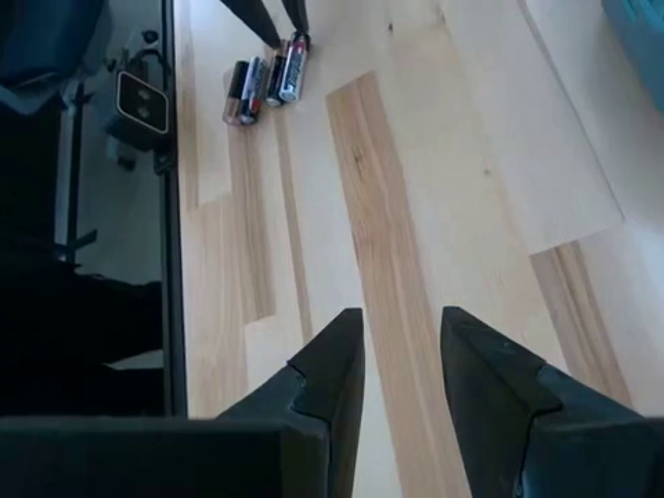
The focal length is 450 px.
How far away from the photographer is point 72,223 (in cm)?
188.2

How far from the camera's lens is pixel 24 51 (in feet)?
4.84

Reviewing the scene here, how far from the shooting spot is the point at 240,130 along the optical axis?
13.62 inches

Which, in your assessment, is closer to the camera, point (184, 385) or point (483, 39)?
point (483, 39)

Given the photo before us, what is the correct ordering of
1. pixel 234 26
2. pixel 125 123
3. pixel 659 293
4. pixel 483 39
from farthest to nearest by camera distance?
pixel 234 26 > pixel 125 123 > pixel 483 39 > pixel 659 293

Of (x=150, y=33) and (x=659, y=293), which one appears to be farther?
(x=150, y=33)

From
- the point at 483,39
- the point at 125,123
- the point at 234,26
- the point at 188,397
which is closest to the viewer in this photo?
the point at 483,39

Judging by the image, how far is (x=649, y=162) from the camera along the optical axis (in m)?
0.19

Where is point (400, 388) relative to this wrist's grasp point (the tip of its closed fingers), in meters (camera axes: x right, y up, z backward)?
(0.019, -0.051, -0.118)

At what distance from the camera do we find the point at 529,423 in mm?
61

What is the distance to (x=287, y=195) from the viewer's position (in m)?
0.30

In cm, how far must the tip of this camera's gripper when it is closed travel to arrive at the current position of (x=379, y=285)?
14.0

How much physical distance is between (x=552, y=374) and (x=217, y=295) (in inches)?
10.48

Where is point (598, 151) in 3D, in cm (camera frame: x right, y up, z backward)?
(12.7, 4.6, -20.6)

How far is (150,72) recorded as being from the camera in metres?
0.41

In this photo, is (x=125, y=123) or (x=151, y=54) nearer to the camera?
(x=125, y=123)

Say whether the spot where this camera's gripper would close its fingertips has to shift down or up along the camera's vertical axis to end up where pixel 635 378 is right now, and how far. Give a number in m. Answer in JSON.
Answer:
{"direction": "down", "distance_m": 0.033}

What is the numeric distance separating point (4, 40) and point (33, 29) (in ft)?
0.59

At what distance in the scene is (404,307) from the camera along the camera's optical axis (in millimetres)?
237

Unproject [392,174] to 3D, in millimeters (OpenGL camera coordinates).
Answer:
(36, 43, -264)

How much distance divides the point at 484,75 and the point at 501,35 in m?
0.03

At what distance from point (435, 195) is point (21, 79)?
5.662 feet

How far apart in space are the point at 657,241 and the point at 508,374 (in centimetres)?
16.1

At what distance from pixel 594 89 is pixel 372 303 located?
15.7 centimetres

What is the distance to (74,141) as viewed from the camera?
206.4cm

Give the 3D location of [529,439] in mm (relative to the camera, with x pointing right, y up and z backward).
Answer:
(28, -27, -61)

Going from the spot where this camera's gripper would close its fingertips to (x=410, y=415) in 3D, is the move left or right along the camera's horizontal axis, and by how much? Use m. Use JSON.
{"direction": "right", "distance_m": 0.023}
